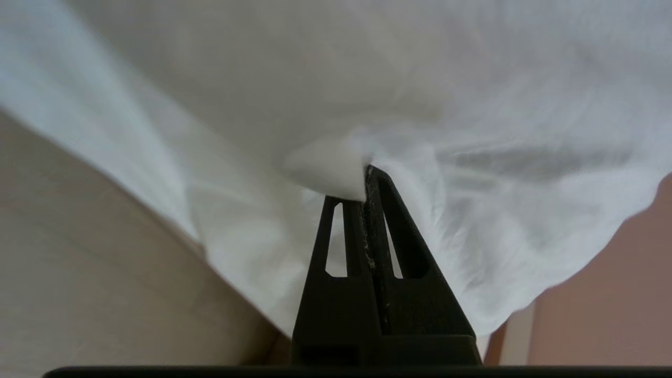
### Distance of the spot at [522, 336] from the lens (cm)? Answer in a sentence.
That's 159.4 cm.

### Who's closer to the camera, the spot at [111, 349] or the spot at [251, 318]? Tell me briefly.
the spot at [111, 349]

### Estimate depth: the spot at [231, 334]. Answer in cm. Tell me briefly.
Roughly 121.2 cm from the viewpoint.

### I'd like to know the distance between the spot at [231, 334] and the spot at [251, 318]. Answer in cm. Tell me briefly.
About 12.4 cm, straight-line.

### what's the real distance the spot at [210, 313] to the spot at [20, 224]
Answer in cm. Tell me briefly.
Roughly 64.4 cm in a straight line.

